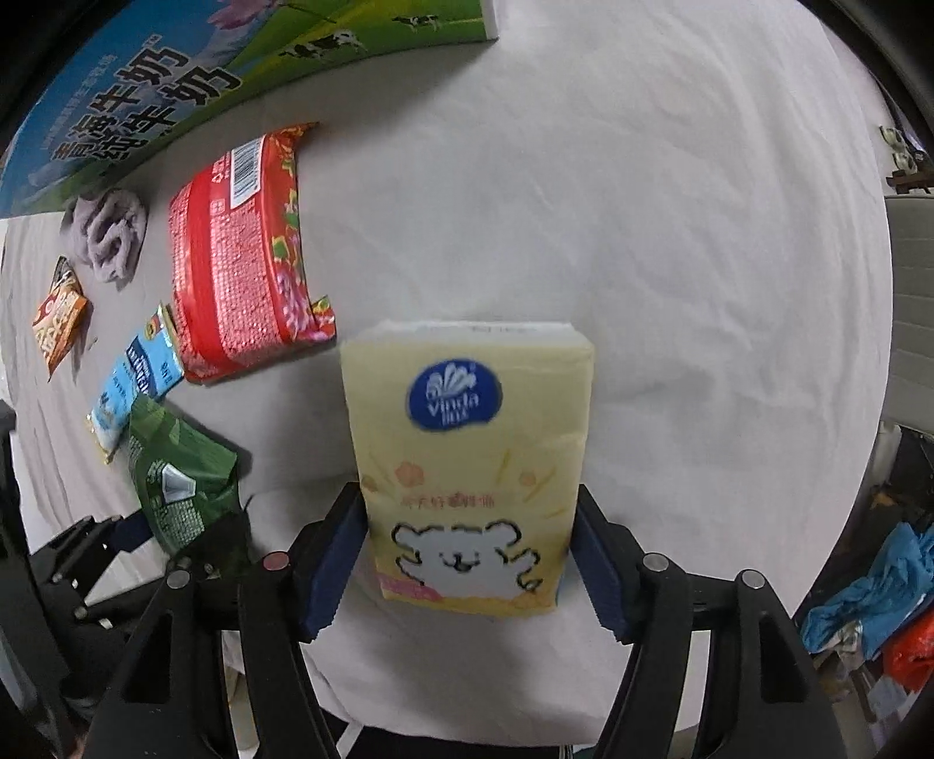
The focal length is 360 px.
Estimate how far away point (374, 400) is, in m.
0.084
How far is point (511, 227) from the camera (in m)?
0.103
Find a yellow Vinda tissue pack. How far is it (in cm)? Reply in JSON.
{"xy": [474, 460], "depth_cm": 8.6}
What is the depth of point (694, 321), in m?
0.101
